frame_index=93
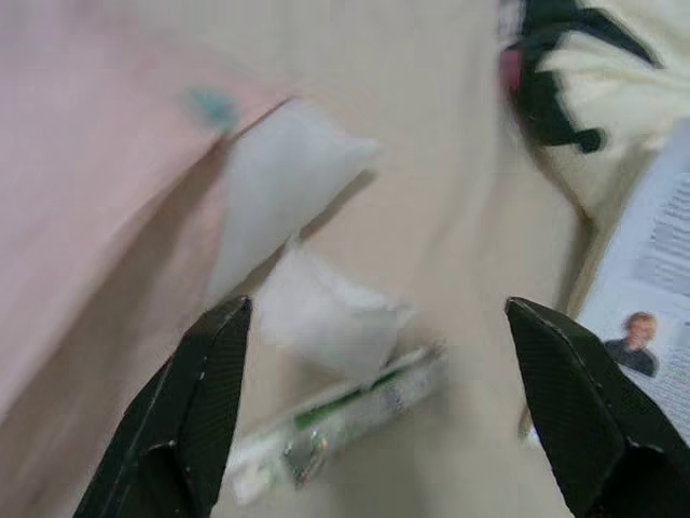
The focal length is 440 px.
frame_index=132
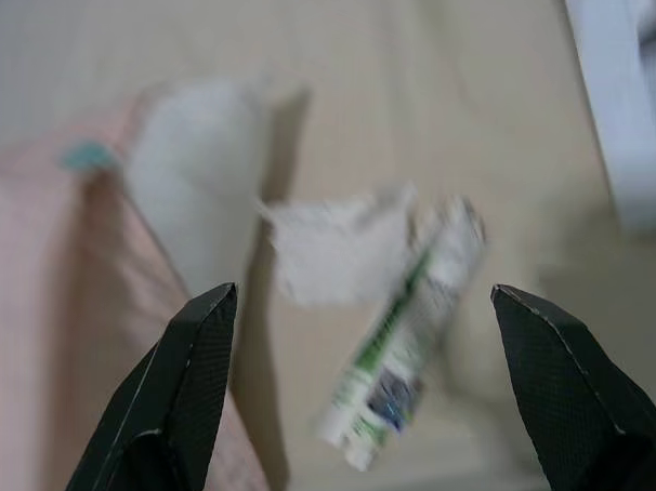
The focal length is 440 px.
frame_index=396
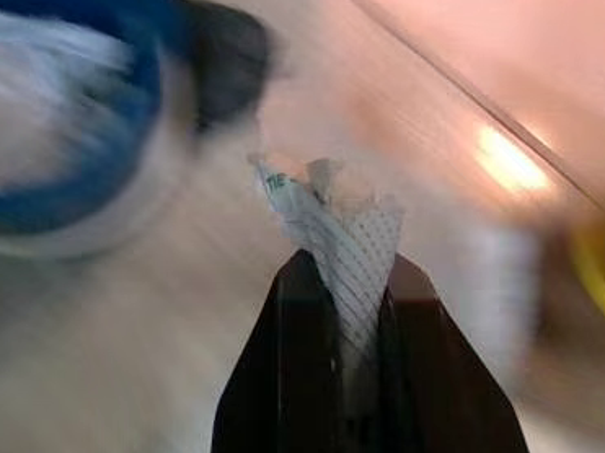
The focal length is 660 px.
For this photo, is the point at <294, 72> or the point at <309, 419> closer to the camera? the point at <309, 419>
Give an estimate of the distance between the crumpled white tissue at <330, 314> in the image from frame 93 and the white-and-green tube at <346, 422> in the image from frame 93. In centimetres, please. ~6.8cm
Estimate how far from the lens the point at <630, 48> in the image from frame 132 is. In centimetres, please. ~15.8cm
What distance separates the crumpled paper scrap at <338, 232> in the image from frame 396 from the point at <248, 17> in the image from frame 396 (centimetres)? ~83.4cm
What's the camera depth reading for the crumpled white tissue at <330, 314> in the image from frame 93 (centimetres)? ~28.9cm
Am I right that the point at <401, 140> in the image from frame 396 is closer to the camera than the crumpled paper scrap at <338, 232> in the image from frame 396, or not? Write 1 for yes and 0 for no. 0
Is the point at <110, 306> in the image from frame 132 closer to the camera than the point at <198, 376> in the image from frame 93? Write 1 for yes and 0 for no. 0
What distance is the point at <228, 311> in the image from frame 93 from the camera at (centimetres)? ~9.7cm
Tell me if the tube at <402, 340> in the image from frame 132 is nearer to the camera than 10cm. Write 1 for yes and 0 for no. 0
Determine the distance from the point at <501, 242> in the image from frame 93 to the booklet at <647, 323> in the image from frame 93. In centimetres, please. ~10.7cm
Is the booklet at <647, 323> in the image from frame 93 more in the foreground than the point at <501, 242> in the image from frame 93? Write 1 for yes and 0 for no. 1
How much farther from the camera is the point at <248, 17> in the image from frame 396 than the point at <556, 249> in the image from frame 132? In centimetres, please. 67.5cm
